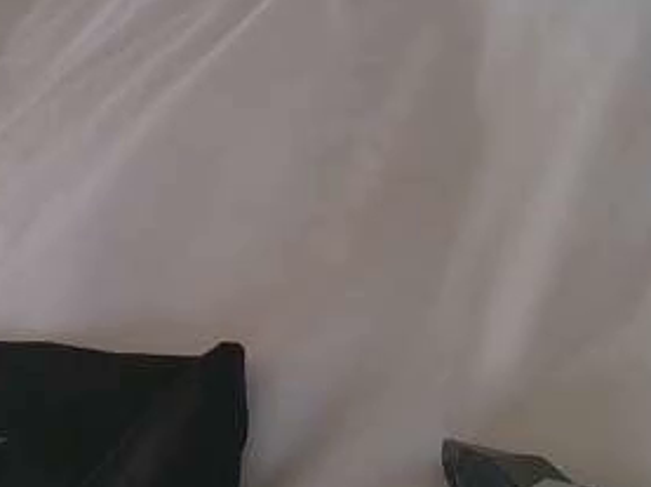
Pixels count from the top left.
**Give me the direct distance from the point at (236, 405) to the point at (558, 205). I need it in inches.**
3.9

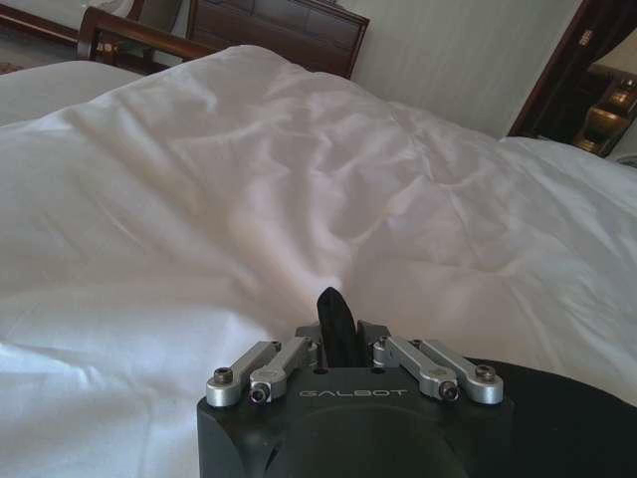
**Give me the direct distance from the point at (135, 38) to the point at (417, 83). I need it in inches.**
100.0

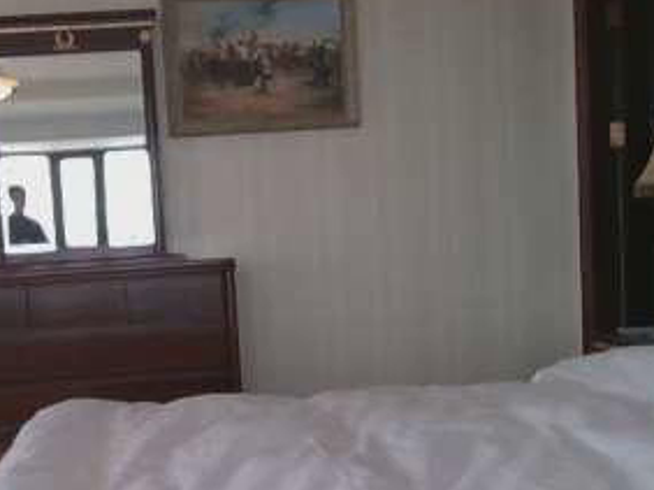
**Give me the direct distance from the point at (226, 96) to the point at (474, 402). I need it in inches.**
95.5

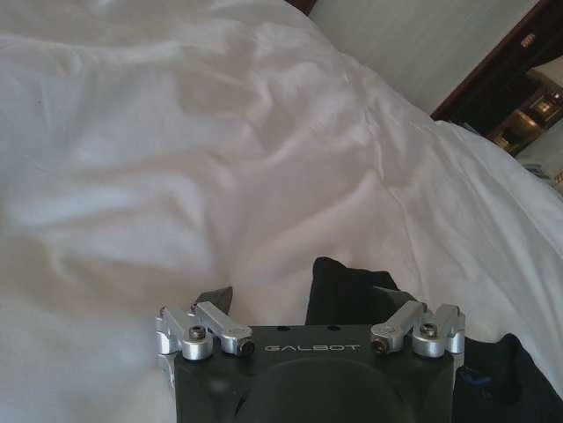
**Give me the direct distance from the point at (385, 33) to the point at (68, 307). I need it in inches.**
132.6

